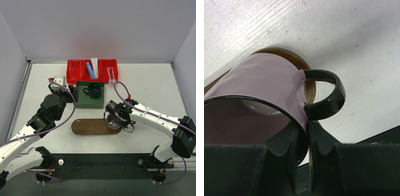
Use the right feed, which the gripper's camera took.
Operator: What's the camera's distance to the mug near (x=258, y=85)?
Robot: ~0.105 m
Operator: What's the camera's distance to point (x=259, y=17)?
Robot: ~0.190 m
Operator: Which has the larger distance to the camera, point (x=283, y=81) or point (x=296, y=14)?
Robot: Point (x=296, y=14)
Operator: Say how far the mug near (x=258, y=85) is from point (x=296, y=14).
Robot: ~0.122 m
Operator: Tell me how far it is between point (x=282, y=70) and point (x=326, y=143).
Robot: ~0.078 m
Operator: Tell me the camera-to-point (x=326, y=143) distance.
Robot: ~0.078 m
